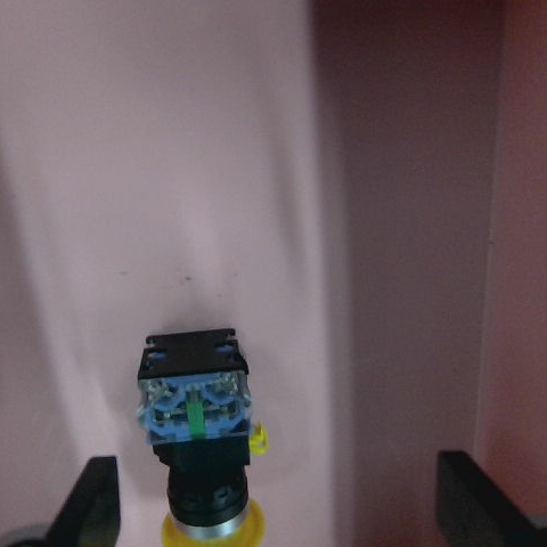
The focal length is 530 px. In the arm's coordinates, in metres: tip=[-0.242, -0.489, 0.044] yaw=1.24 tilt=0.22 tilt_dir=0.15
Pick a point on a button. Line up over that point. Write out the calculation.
Button: at (196, 445)
Spot straight below the gripper: (255, 395)
Error right in the image ≈ -0.023 m
Error up in the image ≈ 0.002 m
Image right, in the arm's axes = (cos(yaw), sin(yaw)) = (cos(1.24), sin(1.24)) = (0.325, 0.946)
Image up, in the arm's axes = (-sin(yaw), cos(yaw)) = (-0.946, 0.325)
Move = error right × image right + error up × image up = -0.023 × (0.325, 0.946) + 0.002 × (-0.946, 0.325) = (-0.009, -0.021) m
Goal = tip + move = (-0.242, -0.489) + (-0.009, -0.021) = (-0.251, -0.510) m
Distance to move = √((-0.009)² + (-0.021)²) = 0.023 m
Already lined up (within 0.02 m)? 0.023 ≥ 0.02, so no
